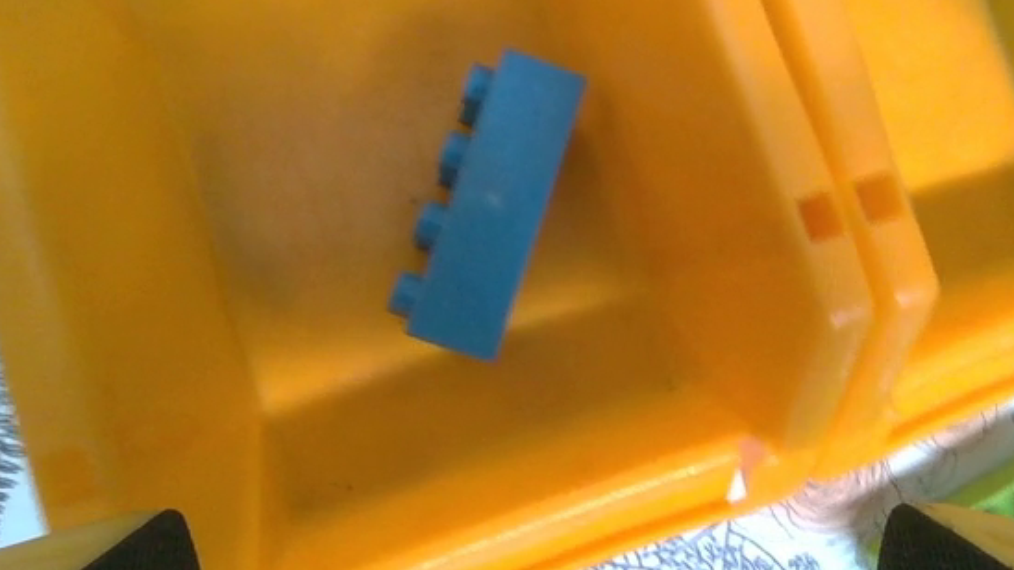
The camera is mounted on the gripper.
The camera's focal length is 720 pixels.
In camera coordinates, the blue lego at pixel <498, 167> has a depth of 15 cm.
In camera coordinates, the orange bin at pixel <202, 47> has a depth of 17 cm.
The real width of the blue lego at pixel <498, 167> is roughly 2 cm.
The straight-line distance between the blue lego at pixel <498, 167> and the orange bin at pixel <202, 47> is 8 cm.
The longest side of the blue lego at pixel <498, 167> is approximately 6 cm.
